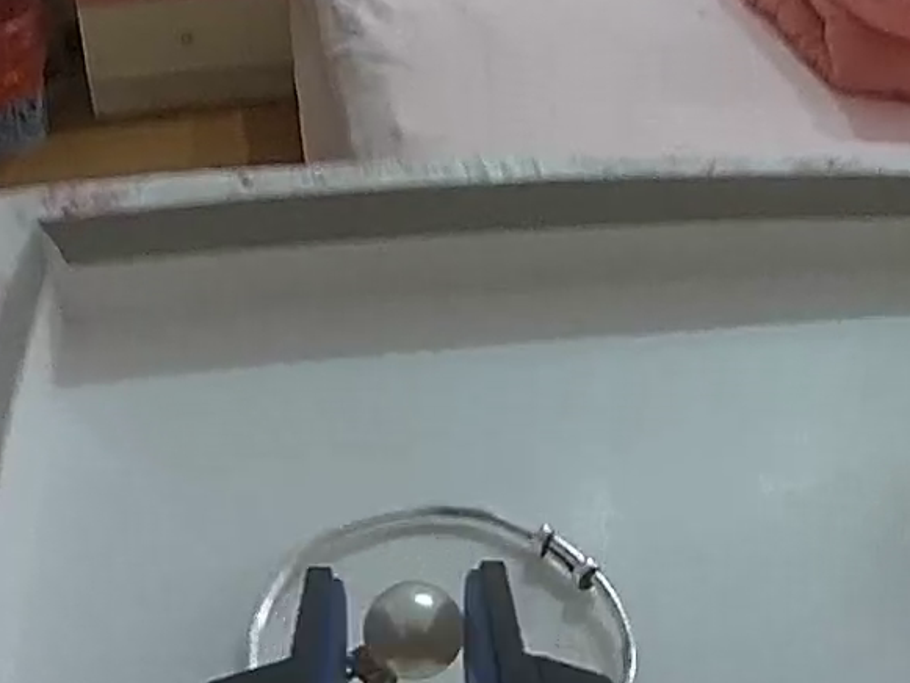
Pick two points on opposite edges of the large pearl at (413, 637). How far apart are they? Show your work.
Physical span ≈ 1.3 cm
Opposite edges: (413, 581), (413, 679)
Span in pixels = 679 - 581 = 98 px
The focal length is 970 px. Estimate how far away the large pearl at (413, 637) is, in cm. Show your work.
Depth = focal length × physical span / span in pixels = 970 × 1.3 / 98 = 12.9 cm
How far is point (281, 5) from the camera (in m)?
1.771
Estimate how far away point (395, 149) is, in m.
0.945
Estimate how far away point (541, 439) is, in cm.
21.9
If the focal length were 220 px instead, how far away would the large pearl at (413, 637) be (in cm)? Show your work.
Depth = focal length × physical span / span in pixels = 220 × 1.3 / 98 = 2.9 cm
